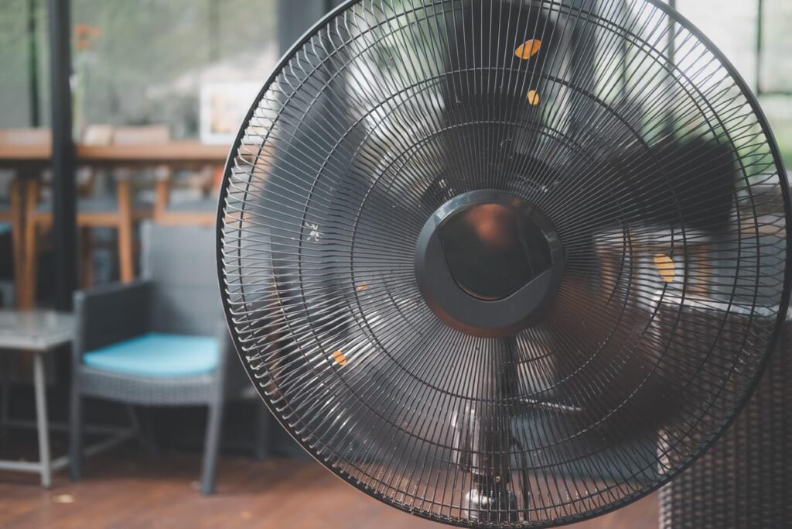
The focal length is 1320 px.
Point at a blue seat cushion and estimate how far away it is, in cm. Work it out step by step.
Location: (157, 355)
Opposite edges: (83, 358), (219, 354)
Apparent size = √((219 - 83)² + (358 - 354)²) = 136 px
True size ≈ 46.8 cm
Distance = focal length × true size / apparent size = 1320 × 46.8 / 136 = 454.2 cm
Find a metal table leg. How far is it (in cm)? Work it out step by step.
Location: (41, 420)
Opposite edges: (36, 352), (46, 488)
Apparent size = √((46 - 36)² + (488 - 352)²) = 136 px
True size ≈ 46.3 cm
Distance = focal length × true size / apparent size = 1320 × 46.3 / 136 = 449.4 cm
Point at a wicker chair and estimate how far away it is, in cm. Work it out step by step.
Location: (158, 339)
Opposite edges: (80, 477), (179, 228)
Apparent size = √((179 - 80)² + (477 - 228)²) = 268 px
True size ≈ 94.4 cm
Distance = focal length × true size / apparent size = 1320 × 94.4 / 268 = 465.0 cm
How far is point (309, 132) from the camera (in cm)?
257.1
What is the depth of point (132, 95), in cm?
505.4
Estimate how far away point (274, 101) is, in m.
2.58
